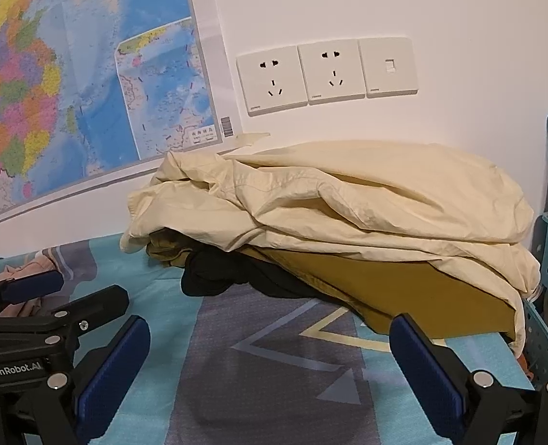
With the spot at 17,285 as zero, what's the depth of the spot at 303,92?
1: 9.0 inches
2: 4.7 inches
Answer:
1
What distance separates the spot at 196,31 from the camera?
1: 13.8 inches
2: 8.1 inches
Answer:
1
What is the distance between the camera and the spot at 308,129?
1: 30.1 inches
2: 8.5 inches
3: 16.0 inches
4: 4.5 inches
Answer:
3
